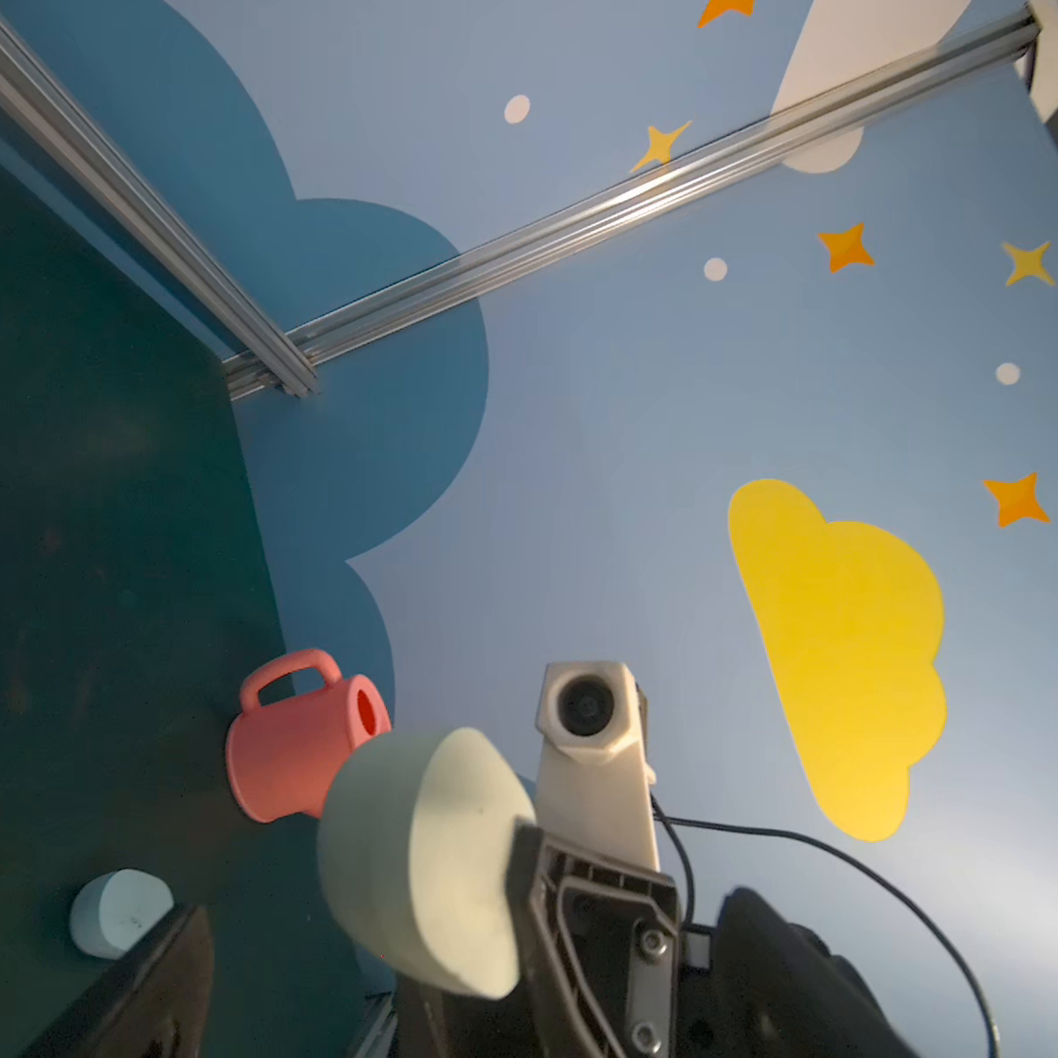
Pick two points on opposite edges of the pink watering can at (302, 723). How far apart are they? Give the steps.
Real span: about 12.4 cm
Opposite edges: (239, 803), (340, 676)
Apparent span = sqrt((340 - 239)^2 + (803 - 676)^2) = 162 px
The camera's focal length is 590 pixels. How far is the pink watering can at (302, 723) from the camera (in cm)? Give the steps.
Distance = focal length * real span / apparent span = 590 * 12.4 / 162 = 45.2 cm
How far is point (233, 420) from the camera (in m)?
0.67
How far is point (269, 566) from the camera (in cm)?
68.5
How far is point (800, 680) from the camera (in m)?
0.57
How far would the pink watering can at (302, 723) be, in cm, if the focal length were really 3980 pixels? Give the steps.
Distance = focal length * real span / apparent span = 3980 * 12.4 / 162 = 304.6 cm
